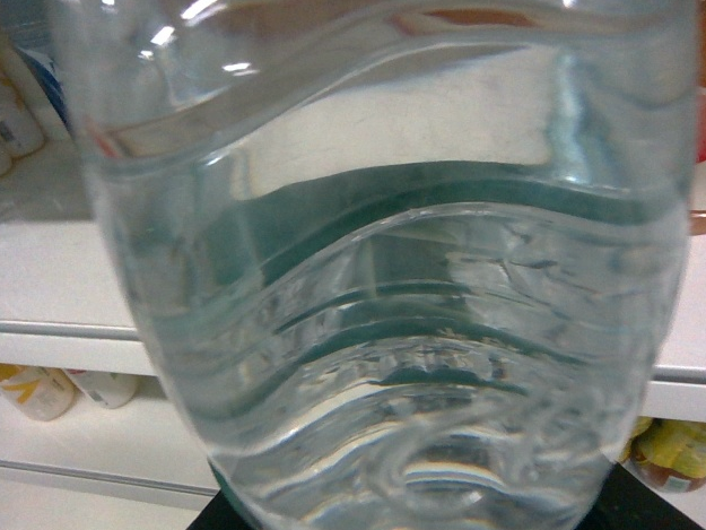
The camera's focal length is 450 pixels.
Pixel (31, 163) to pixel (651, 461), how far? (in m) Format: JSON
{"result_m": 0.836}
So which is further, pixel (683, 462) or pixel (663, 393)? Format: JSON
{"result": "pixel (683, 462)"}
Give me the depth of pixel (31, 163). (in m) Format: JSON
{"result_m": 0.642}
distance from camera to pixel (214, 522)? (in m) Format: JSON
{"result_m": 0.060}
From the viewpoint of this shot, is pixel (651, 461) under 0.2 m away? Format: JSON
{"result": false}
distance camera pixel (34, 352)
(in m) Format: JSON
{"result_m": 0.357}
